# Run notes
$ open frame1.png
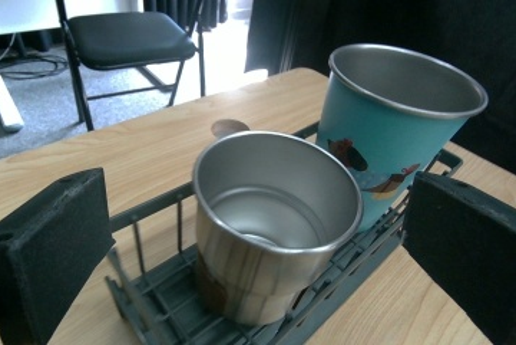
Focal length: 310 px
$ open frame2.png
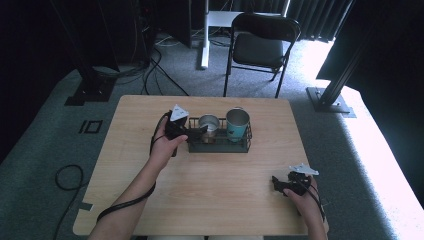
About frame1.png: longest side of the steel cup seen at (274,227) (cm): 10
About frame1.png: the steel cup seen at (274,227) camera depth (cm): 19
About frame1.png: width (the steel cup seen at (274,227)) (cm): 6
